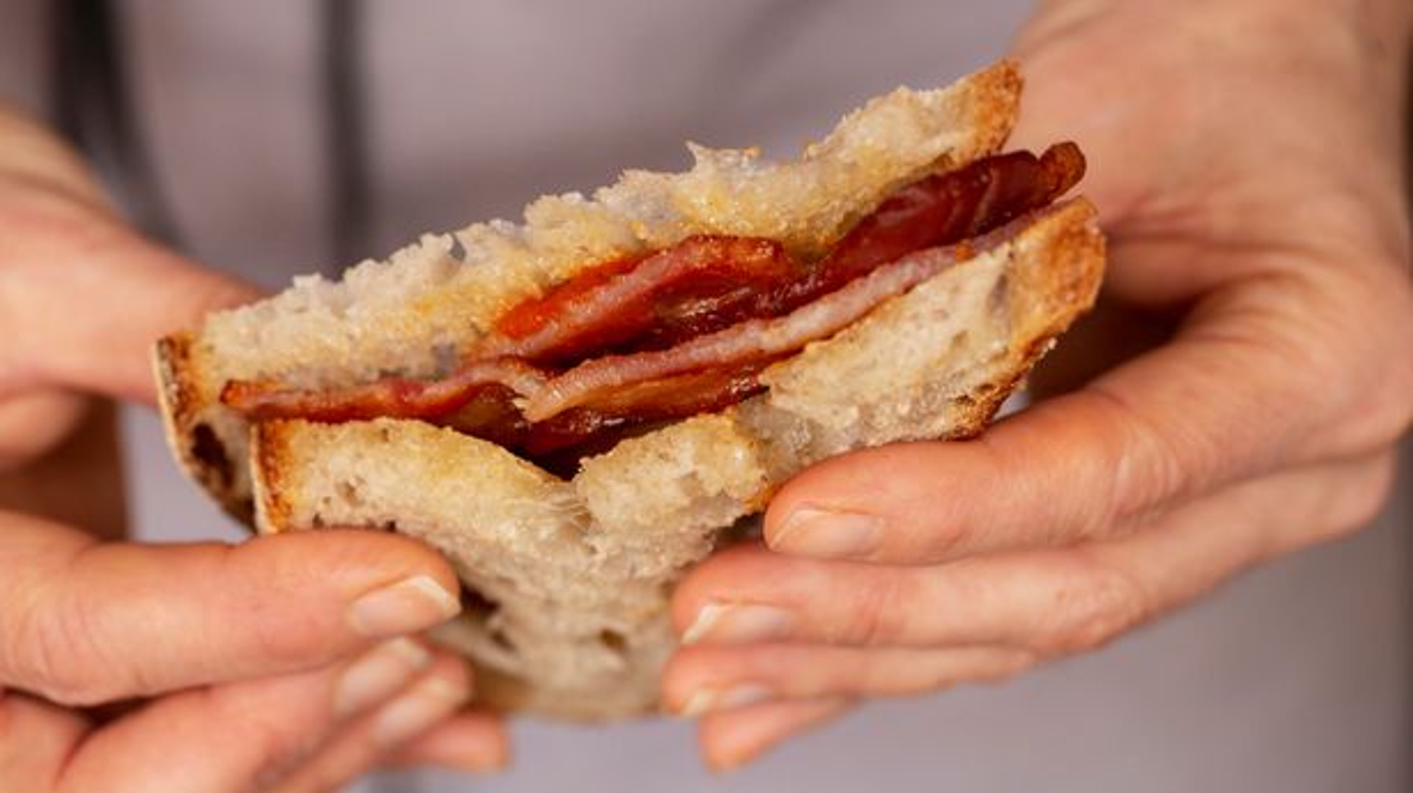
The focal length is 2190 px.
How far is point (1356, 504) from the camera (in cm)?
35.3
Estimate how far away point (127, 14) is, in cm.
41.9
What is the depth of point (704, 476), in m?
0.27
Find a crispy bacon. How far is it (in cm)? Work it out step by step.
Pixel: (690, 322)
Edges: (256, 419), (1083, 171)
Apparent size = √((1083 - 256)² + (419 - 171)²) = 863 px
Actual size ≈ 10.9 cm
Distance = focal length · actual size / apparent size = 2190 · 10.9 / 863 = 27.7 cm
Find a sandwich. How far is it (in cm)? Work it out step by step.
Pixel: (639, 373)
Edges: (233, 511), (1094, 214)
Apparent size = √((1094 - 233)² + (511 - 214)²) = 911 px
Actual size ≈ 11.6 cm
Distance = focal length · actual size / apparent size = 2190 · 11.6 / 911 = 27.9 cm
